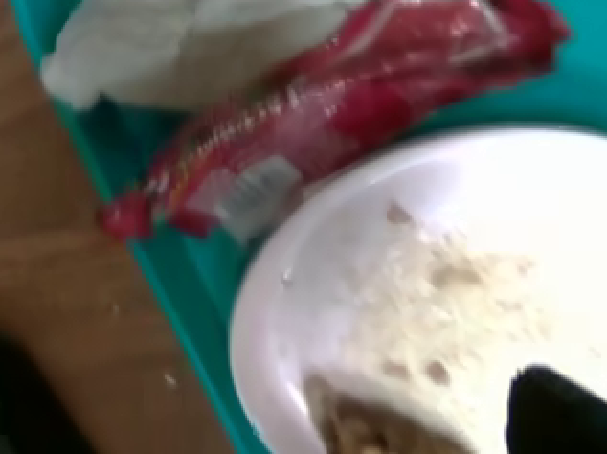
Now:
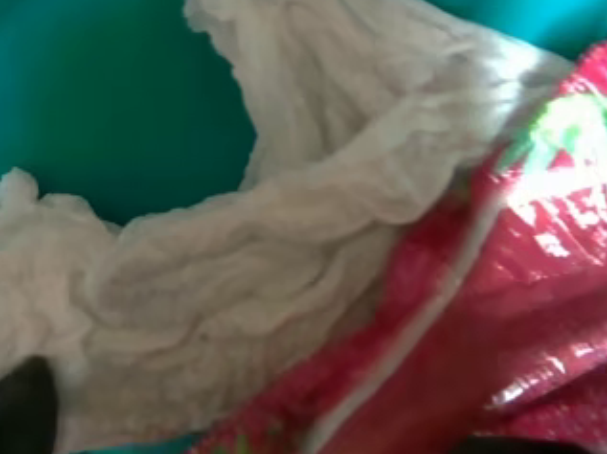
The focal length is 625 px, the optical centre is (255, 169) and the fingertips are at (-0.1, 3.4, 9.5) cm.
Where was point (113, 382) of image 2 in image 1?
[188, 69]
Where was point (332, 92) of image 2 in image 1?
out of view
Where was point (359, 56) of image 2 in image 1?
out of view
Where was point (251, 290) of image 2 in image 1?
[271, 27]
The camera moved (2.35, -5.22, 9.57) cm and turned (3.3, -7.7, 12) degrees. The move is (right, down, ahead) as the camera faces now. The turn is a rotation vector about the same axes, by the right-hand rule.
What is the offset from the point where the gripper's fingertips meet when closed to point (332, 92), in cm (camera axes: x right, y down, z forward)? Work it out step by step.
Same point in image 1: out of view, so can't triangulate
Depth ≈ 8.6 cm
Right of the camera = (x - centre x) * depth / focal length = (332 - 255) * 8.6 / 625 = 1.1 cm
Down from the camera = (y - centre y) * depth / focal length = (92 - 169) * 8.6 / 625 = -1.1 cm
Offset = (right, down, depth) - fingertips = (1.1, -1.1, 8.6) - (-0.1, 3.4, 9.5) = (1.2, -4.5, -0.9) cm
Would the fingertips close on that exact spot? no
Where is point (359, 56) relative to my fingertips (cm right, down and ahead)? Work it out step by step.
Same point in image 1: out of view, so can't triangulate
Depth ≈ 8.3 cm
Right of the camera = (x - centre x) * depth / focal length = (359 - 255) * 8.3 / 625 = 1.4 cm
Down from the camera = (y - centre y) * depth / focal length = (56 - 169) * 8.3 / 625 = -1.5 cm
Offset = (right, down, depth) - fingertips = (1.4, -1.5, 8.3) - (-0.1, 3.4, 9.5) = (1.5, -4.9, -1.2) cm
Would the fingertips close on that exact spot? no
